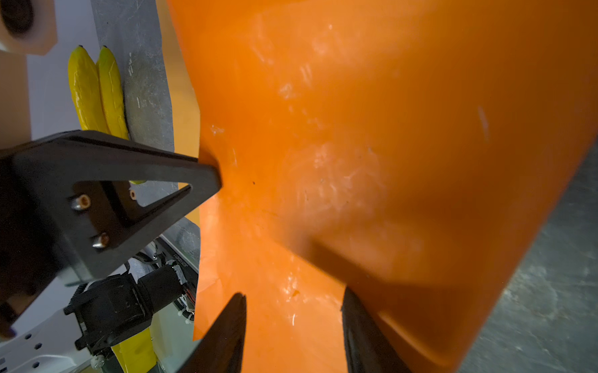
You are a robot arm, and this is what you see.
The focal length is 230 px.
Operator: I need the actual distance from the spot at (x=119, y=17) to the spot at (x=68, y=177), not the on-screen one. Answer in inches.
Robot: 15.6 inches
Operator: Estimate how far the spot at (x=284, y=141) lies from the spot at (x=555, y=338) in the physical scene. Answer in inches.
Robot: 6.5 inches
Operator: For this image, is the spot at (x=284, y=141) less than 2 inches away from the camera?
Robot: no
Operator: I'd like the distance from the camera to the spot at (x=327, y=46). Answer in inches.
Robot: 2.7 inches
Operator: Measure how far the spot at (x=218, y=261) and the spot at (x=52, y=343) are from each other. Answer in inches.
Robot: 12.3 inches
